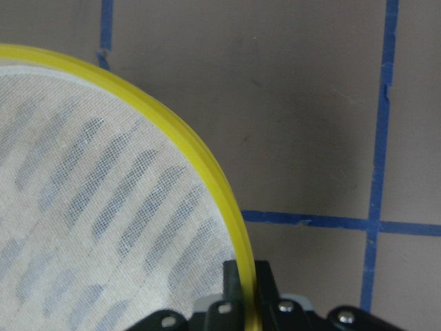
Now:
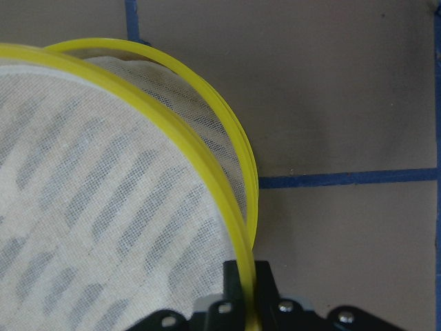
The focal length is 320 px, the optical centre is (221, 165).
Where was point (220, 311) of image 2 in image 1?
on the gripper
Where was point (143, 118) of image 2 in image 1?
moved
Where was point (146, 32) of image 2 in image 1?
out of view
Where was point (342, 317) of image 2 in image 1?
on the gripper
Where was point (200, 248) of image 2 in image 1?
moved
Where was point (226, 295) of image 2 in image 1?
on the gripper
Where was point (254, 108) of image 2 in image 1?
out of view
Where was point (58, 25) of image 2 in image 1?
out of view
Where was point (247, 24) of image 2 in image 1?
out of view
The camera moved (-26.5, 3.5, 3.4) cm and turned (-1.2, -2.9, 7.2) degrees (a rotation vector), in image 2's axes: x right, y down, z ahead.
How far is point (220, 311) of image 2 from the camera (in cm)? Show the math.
Same point in image 1: it moves with the camera, so can't triangulate
Depth by eye ≈ 11.2 cm
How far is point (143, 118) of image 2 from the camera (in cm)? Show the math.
Same point in image 1: it moved, so can't triangulate
Depth by eye ≈ 14.9 cm
